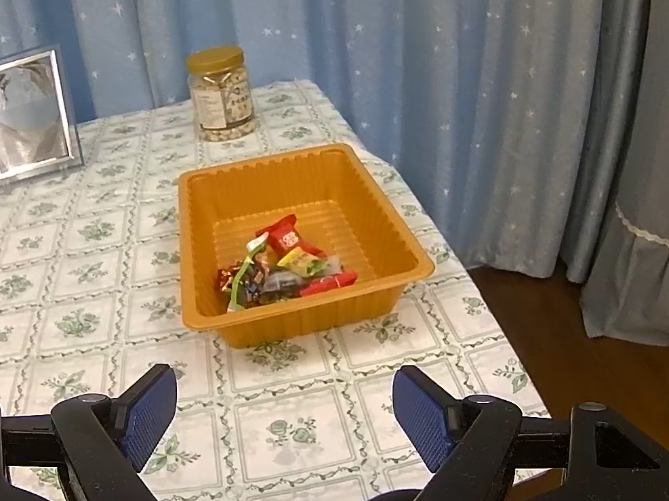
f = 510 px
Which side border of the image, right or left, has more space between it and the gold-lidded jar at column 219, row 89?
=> right
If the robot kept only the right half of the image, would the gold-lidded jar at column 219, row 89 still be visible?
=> no
